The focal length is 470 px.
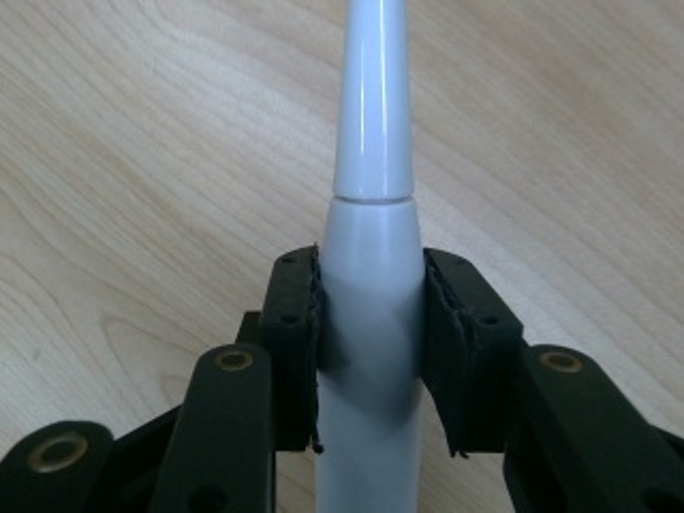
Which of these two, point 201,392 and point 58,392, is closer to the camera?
point 201,392

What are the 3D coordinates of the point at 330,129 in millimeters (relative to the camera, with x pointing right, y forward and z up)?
(-4, 158, 43)

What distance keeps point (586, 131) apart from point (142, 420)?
178 mm

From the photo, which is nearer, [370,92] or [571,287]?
[370,92]

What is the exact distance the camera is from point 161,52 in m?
0.160

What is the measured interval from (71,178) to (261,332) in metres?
0.124

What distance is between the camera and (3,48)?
0.161m

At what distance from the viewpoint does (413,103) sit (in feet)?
0.518

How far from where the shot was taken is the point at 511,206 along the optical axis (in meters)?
0.156

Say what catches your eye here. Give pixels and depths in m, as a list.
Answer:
- white handle [368, 266]: 0.085 m

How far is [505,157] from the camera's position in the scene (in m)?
0.157

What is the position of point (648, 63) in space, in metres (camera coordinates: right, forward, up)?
(0.102, 0.157, 0.065)

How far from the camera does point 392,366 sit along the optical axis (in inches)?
3.56

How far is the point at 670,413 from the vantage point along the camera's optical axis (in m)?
0.152

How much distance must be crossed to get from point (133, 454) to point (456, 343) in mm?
52

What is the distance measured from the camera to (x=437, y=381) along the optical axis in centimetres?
8.8

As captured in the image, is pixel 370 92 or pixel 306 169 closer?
pixel 370 92

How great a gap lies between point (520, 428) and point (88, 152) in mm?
158
